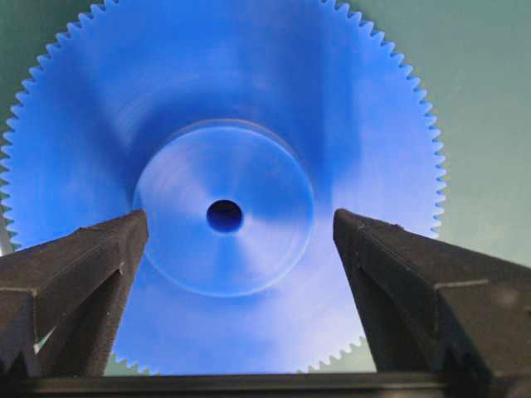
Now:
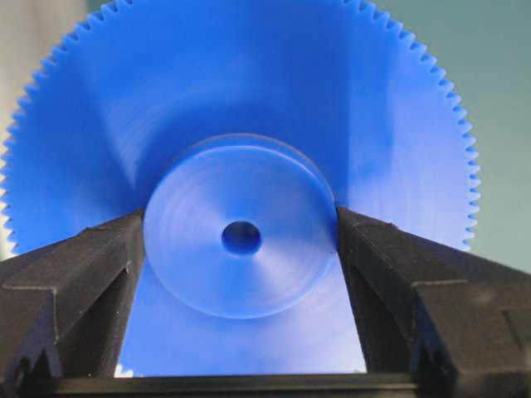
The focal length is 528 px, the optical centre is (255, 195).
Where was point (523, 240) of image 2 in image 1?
out of view
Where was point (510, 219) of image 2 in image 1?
out of view
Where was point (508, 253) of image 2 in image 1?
out of view
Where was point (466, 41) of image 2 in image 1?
out of view
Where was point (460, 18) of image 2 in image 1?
out of view
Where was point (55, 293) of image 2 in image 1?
on the gripper
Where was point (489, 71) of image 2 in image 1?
out of view
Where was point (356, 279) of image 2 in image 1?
on the gripper
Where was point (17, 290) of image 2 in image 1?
on the gripper
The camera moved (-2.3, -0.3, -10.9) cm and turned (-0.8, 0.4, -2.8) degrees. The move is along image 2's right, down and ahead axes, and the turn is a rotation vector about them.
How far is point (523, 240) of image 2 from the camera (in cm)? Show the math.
Match in image 1: out of view, so can't triangulate
Depth ≈ 33.0 cm
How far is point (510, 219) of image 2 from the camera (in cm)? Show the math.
Match in image 1: out of view, so can't triangulate
Depth ≈ 32.5 cm
